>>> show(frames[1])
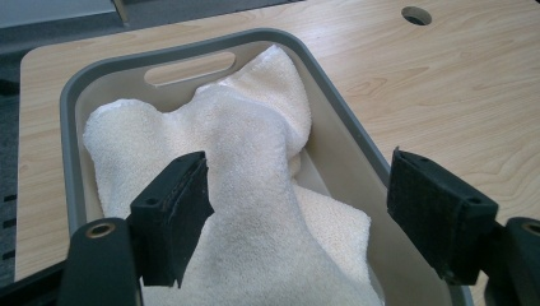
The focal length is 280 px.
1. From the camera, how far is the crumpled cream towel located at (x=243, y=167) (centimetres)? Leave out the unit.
15.0
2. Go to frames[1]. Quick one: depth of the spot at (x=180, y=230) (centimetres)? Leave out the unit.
7.4
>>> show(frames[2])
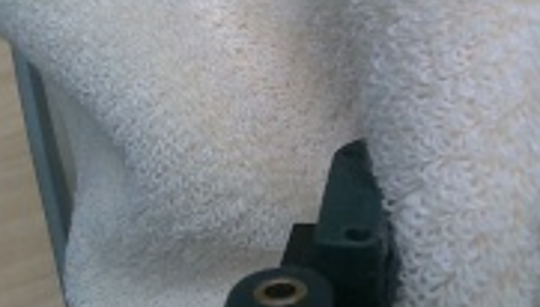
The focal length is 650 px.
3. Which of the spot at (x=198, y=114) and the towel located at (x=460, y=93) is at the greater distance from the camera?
spot at (x=198, y=114)
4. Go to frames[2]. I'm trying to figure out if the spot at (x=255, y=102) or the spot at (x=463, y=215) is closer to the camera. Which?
spot at (x=463, y=215)
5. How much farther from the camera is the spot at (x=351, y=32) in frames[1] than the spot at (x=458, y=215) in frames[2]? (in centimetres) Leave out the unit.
32.0
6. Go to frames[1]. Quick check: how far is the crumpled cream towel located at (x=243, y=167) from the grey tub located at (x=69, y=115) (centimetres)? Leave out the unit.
13.5
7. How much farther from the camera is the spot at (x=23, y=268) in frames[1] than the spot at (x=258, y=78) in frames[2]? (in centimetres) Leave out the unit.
9.1
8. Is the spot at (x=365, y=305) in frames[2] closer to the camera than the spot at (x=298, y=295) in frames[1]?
Yes
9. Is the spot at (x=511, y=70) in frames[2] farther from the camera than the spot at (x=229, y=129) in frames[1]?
No
